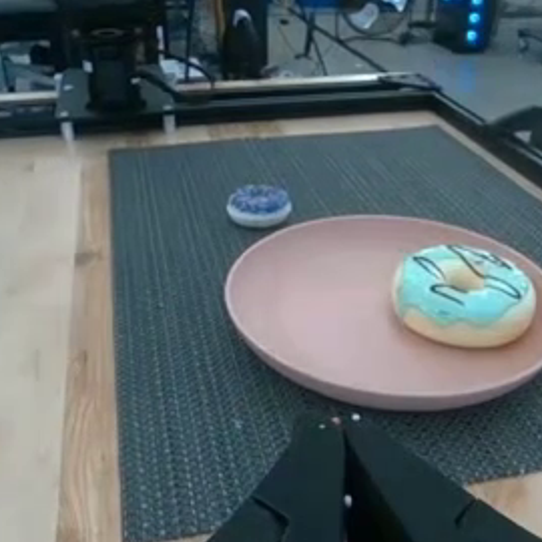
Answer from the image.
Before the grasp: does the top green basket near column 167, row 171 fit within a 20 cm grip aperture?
I don't see the top green basket anywhere in the frame.
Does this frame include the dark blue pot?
no
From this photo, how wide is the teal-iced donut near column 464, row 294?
7.9 cm
